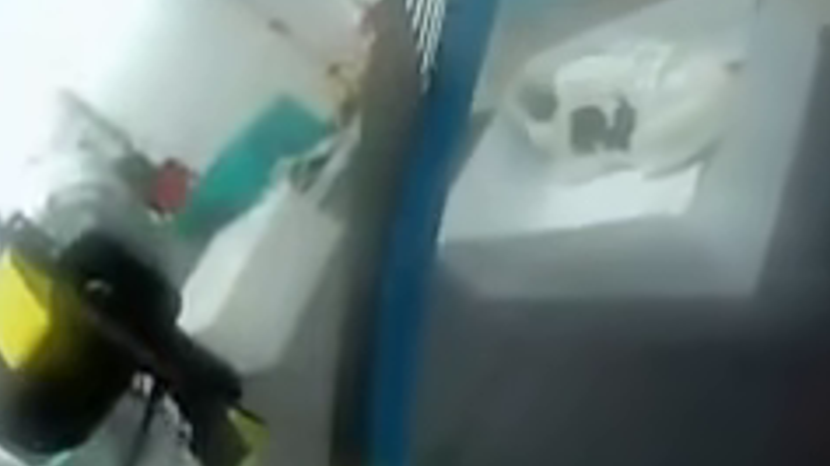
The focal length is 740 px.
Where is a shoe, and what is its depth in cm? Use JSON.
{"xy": [639, 106], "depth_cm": 68.4}
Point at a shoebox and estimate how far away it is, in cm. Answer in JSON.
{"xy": [537, 233], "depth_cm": 61.2}
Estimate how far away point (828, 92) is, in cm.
55.3
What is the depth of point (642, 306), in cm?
60.6
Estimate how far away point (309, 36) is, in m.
4.857
